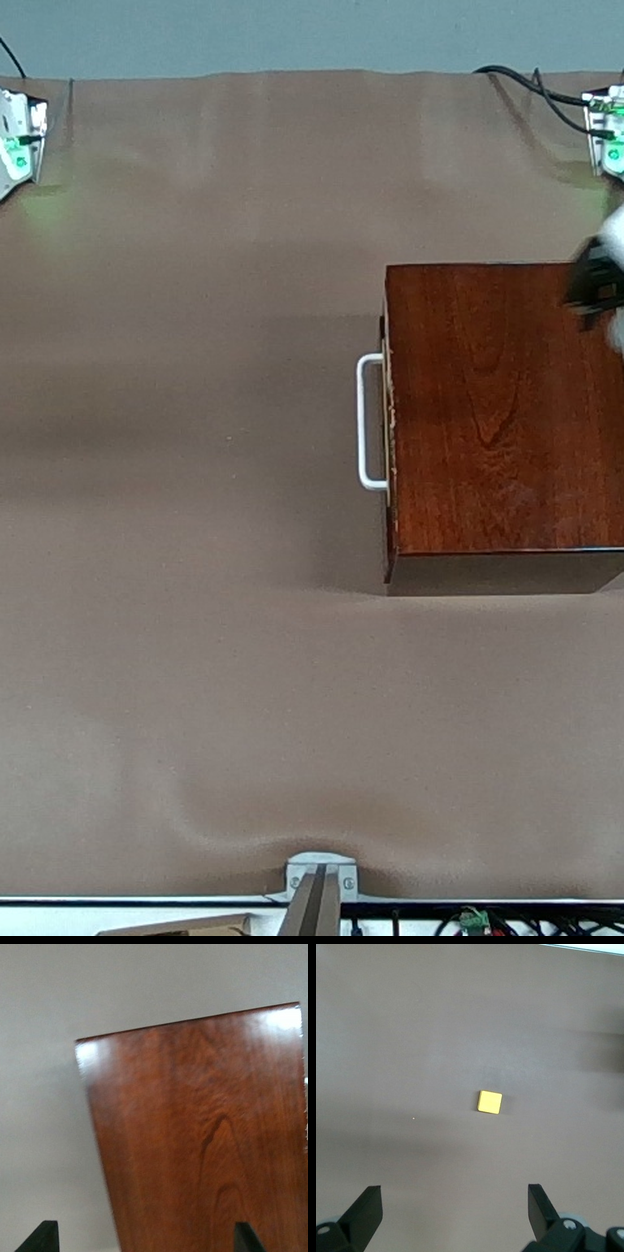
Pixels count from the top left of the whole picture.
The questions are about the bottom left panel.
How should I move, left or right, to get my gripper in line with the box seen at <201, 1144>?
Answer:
Right, that's it.
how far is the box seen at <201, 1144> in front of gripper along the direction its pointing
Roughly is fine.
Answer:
0.20 meters from the fingertips.
